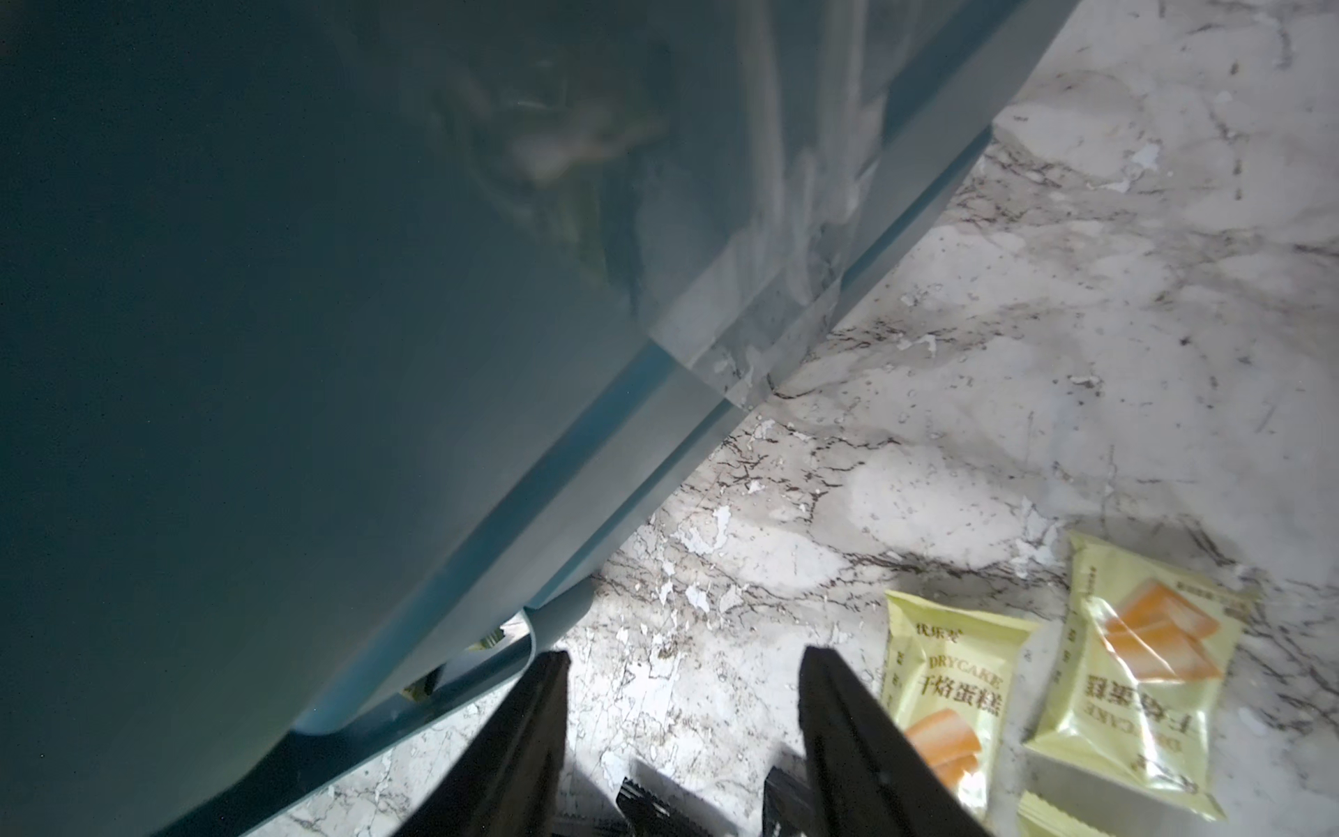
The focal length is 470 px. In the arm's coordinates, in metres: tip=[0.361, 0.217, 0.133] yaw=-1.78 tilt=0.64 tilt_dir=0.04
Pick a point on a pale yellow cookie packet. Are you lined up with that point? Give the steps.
Pale yellow cookie packet: at (950, 660)
Spot straight below the gripper: (725, 580)
Offset right in the picture ≈ 0.087 m
Offset up in the picture ≈ -0.023 m
Picture right, in the arm's axes = (cos(yaw), sin(yaw)) = (cos(-1.78), sin(-1.78)) = (-0.208, -0.978)
Picture up, in the arm's axes = (-sin(yaw), cos(yaw)) = (0.978, -0.208)
Move = offset right × picture right + offset up × picture up = 0.087 × (-0.208, -0.978) + (-0.023) × (0.978, -0.208) = (-0.041, -0.080) m
Goal = tip + move = (0.361, 0.217) + (-0.041, -0.080) = (0.320, 0.137) m
Length of the move = √((-0.041)² + (-0.080)²) = 0.090 m
Lined up (within 0.02 m)? 0.090 ≥ 0.02, so no
